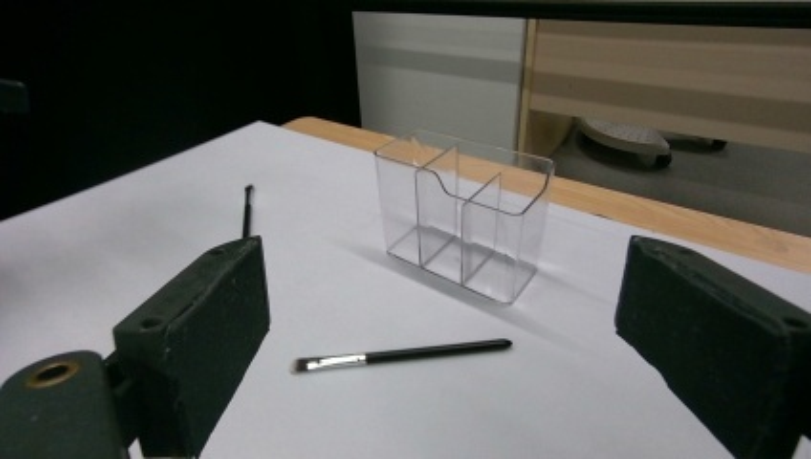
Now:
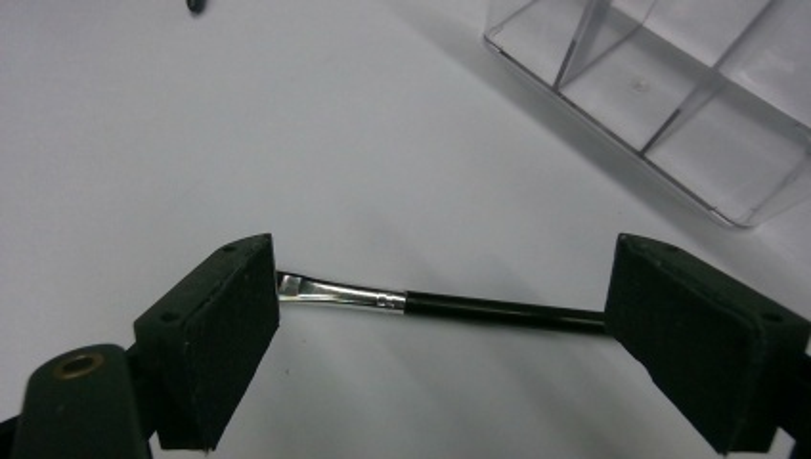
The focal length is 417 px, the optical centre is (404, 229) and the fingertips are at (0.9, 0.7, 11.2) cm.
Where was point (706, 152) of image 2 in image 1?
[490, 279]
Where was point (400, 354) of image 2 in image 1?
[367, 385]
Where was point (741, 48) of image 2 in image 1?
[498, 238]
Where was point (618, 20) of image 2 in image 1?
[443, 234]
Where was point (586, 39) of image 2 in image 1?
[426, 243]
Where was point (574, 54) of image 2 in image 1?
[422, 250]
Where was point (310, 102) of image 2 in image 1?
[307, 290]
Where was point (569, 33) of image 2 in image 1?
[417, 242]
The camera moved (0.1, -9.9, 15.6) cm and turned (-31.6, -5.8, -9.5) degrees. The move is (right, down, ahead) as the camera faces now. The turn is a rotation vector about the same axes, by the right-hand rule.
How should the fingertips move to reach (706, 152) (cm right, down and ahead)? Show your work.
In image 1: (490, 279)
Lens distortion: small
Without the rotation = (490, 279) rotated by (31.6, 5.8, 9.5) degrees = (555, 56)
Shift in x = 555 − 706 = -151 px
Pixels from centre = 555 − 404 = 151 px
Depth = (focal length × move right − pixels from centre × move ahead) / shift = (417 × 0.1 − 151 × 15.6) / (-151) = (41.7 − 2355.6) / (-151) = -2313.9 / (-151) = 15.3 cm
Right of the camera ≈ 11.2 cm
Down from the camera ≈ -2.9 cm
From the fingertips = (right, down, depth) − fingertips = (11.2, -2.9, 15.3) − (0.9, 0.7, 11.2) = (10.3, -3.6, 4.1) cm
Would the fingertips close on that exact spot? no
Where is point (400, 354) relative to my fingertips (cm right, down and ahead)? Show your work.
In image 1: (367, 385)
Lens distortion: small
Without the rotation = (367, 385) rotated by (31.6, 5.8, 9.5) degrees = (406, 144)
Shift in y = 144 − 354 = -210 px
Pixels from centre = 144 − 229 = -85 px
Depth = (focal length × move down − pixels from centre × move ahead) / shift = (417 × (-9.9) − (-85) × 15.6) / (-210) = (-4128.3 − (-1326)) / (-210) = -2802.3 / (-210) = 13.3 cm
Right of the camera = (x − centre x) × depth / focal length = (400 − 404) × 13.3 / 417 = -0.1 cm
Down from the camera = (y − centre y) × depth / focal length = (354 − 229) × 13.3 / 417 = 4.0 cm
From the fingertips = (right, down, depth) − fingertips = (-0.1, 4.0, 13.3) − (0.9, 0.7, 11.2) = (-1.0, 3.3, 2.1) cm
Would the fingertips close on that exact spot? no
